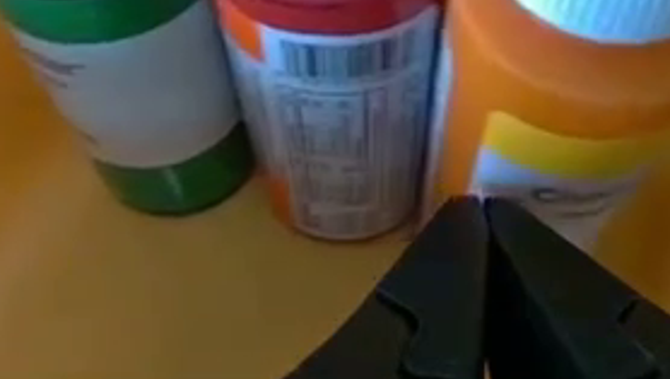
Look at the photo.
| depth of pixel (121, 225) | 16.3 centimeters |
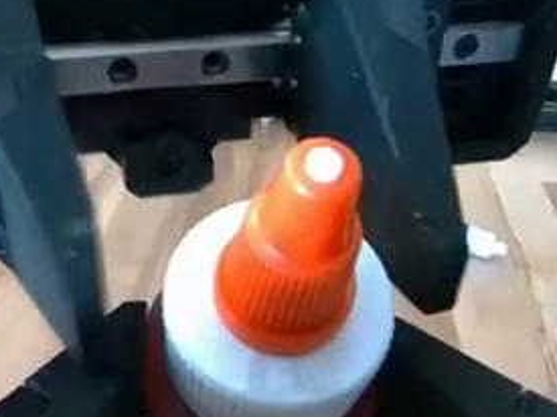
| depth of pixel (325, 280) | 7.1 centimeters |
